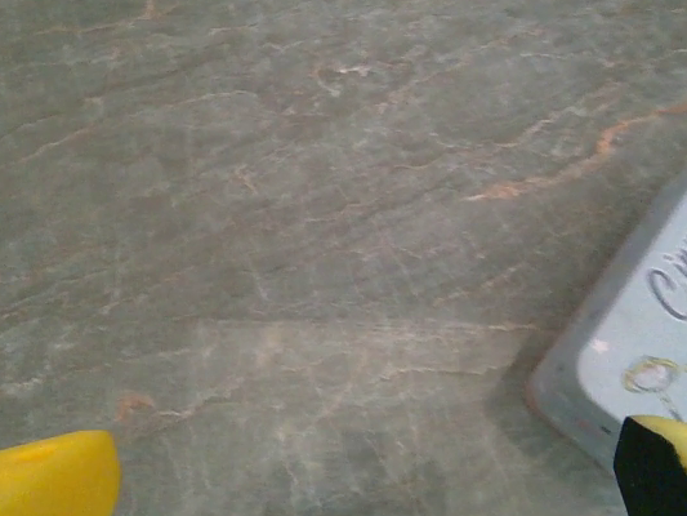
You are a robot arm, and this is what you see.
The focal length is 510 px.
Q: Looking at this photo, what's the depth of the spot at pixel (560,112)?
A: About 32.3 centimeters
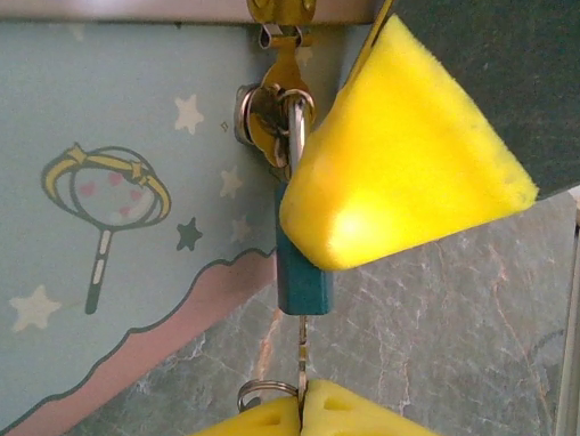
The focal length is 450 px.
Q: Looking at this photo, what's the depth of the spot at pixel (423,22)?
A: About 6.5 centimeters
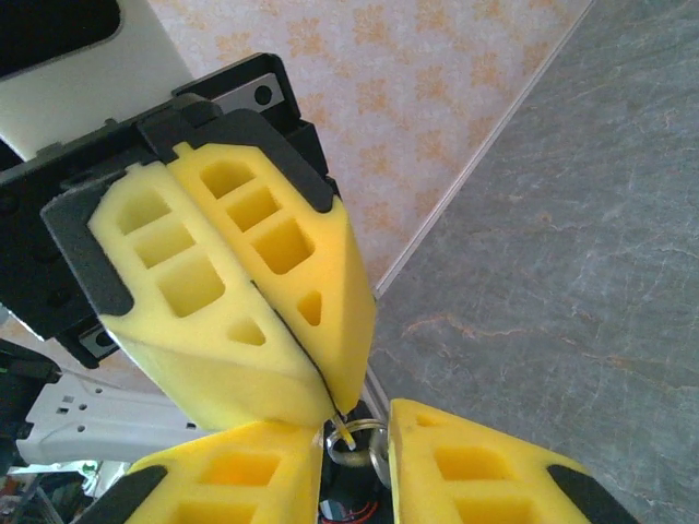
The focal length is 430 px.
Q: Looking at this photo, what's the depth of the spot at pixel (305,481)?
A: About 6.8 centimeters
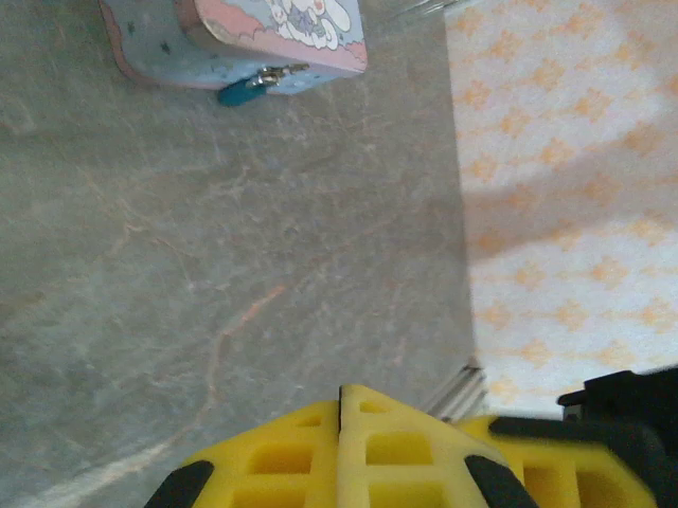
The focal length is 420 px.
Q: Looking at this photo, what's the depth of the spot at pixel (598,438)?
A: About 9.8 centimeters
